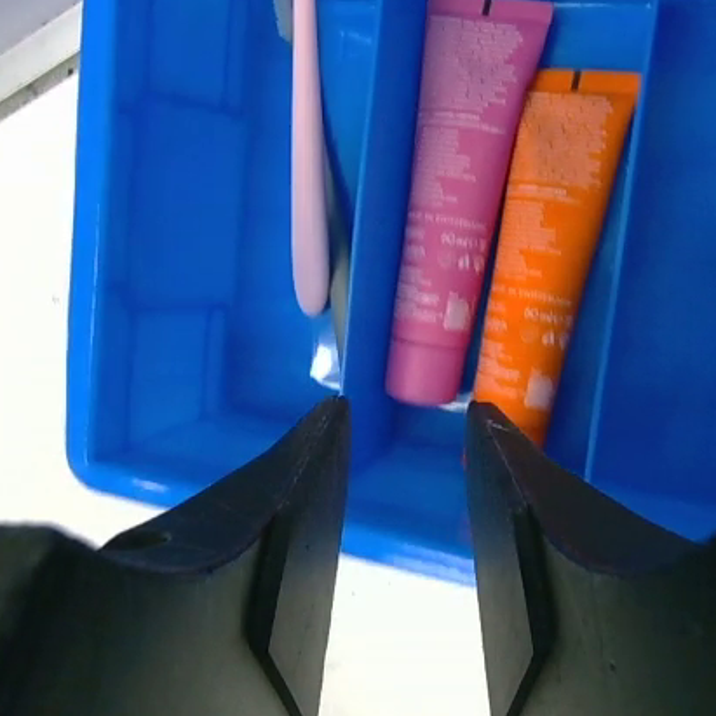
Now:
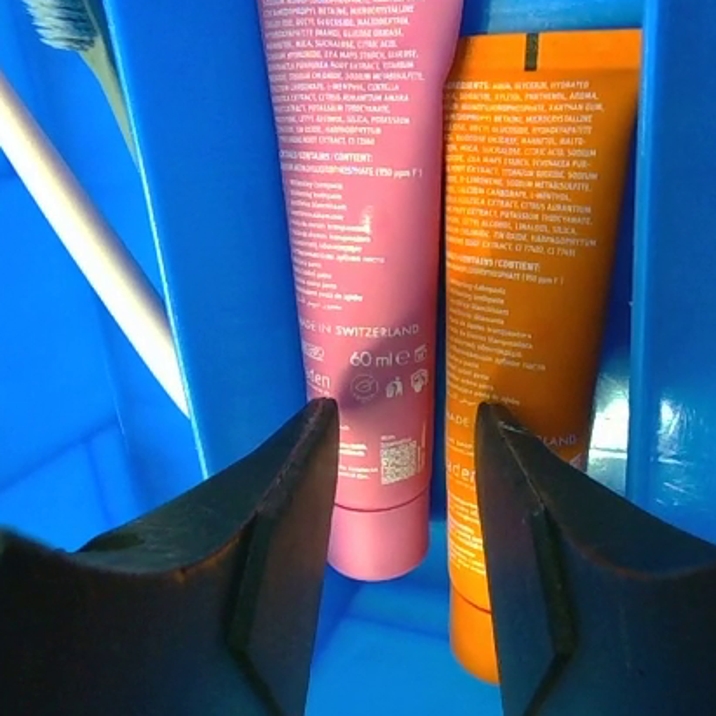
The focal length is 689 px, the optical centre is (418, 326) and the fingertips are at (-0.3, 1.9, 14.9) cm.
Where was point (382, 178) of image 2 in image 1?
[483, 132]
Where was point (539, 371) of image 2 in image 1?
[557, 256]
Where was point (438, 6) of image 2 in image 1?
[530, 47]
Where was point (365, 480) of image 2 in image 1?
[432, 322]
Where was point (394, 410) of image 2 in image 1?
[461, 277]
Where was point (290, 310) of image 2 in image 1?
[404, 209]
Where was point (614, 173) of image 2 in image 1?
[616, 147]
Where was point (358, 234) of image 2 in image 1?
[462, 162]
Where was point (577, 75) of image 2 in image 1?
[600, 94]
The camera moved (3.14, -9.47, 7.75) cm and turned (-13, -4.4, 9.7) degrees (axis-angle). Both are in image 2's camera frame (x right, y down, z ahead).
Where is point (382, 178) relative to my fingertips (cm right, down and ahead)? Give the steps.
In image 1: (483, 132)
Lens distortion: small
Without the rotation = (483, 132) rotated by (13, 4.4, -9.7) degrees = (494, -68)
Shift in y = -68 - 178 = -246 px
Pixels from centre = -68 - 326 = -394 px
Depth = (focal length · move down - pixels from centre · move ahead) / shift = (689 · (-9.47) - (-394) · 7.75) / (-246) = (-6524.83 - (-3053.5)) / (-246) = -3471.33 / (-246) = 14.1 cm
Right of the camera = (x - centre x) · depth / focal length = (382 - 418) · 14.1 / 689 = -0.7 cm
Down from the camera = (y - centre y) · depth / focal length = (178 - 326) · 14.1 / 689 = -3.0 cm
Offset = (right, down, depth) - fingertips = (-0.7, -3.0, 14.1) - (-0.3, 1.9, 14.9) = (-0.4, -4.9, -0.8) cm
Between the fingers? no
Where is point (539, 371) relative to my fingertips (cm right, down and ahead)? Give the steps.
In image 1: (557, 256)
Lens distortion: small
Without the rotation = (557, 256) rotated by (13, 4.4, -9.7) degrees = (594, 60)
Shift in y = 60 - 371 = -311 px
Pixels from centre = 60 - 326 = -266 px
Depth = (focal length · move down - pixels from centre · move ahead) / shift = (689 · (-9.47) - (-266) · 7.75) / (-311) = (-6524.83 - (-2061.5)) / (-311) = -4463.33 / (-311) = 14.4 cm
Right of the camera = (x - centre x) · depth / focal length = (539 - 418) · 14.4 / 689 = 2.5 cm
Down from the camera = (y - centre y) · depth / focal length = (371 - 326) · 14.4 / 689 = 0.9 cm
Offset = (right, down, depth) - fingertips = (2.5, 0.9, 14.4) - (-0.3, 1.9, 14.9) = (2.8, -1.0, -0.5) cm
Between the fingers? maybe
